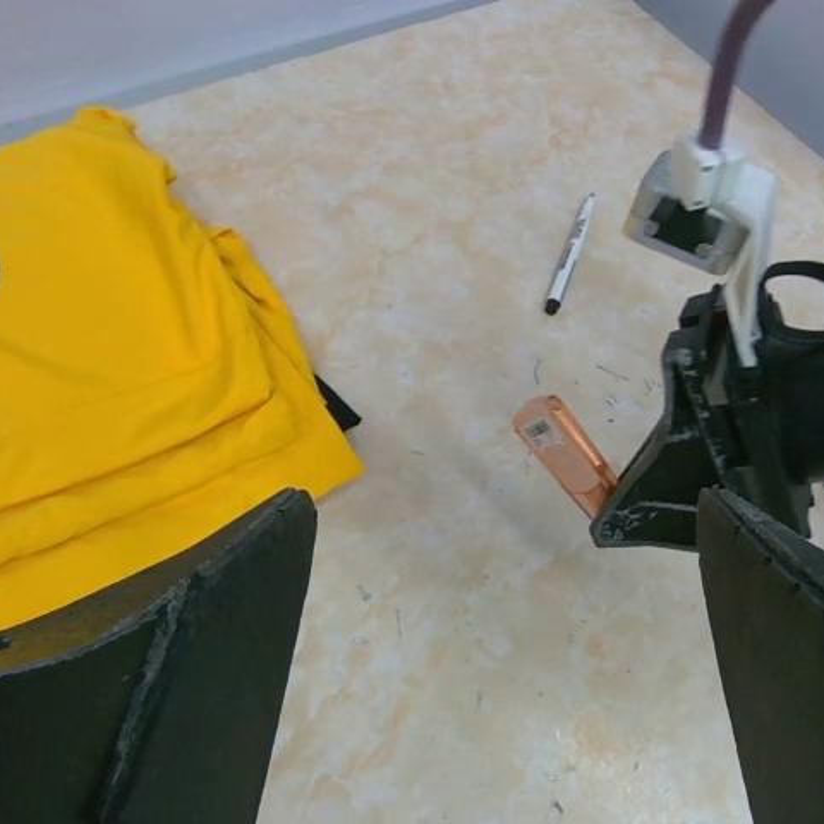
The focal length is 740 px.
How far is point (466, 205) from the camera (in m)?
0.564
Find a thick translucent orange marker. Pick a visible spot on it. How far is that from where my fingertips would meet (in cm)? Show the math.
Where the fingertips would meet: pixel (504, 509), depth ≈ 14.9 cm
Thick translucent orange marker: pixel (545, 424), depth ≈ 33.7 cm
Forward = object depth - fingertip depth = 33.7 - 14.9 = 18.8 cm
Right of the fingertips ≈ 1.8 cm
Down from the fingertips ≈ -1.4 cm
Straight-line distance = √(forward² + right² + down²) = √(18.8² + 1.8² + (-1.4)²) = 18.9 cm
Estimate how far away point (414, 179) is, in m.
0.565
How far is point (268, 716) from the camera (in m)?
0.121
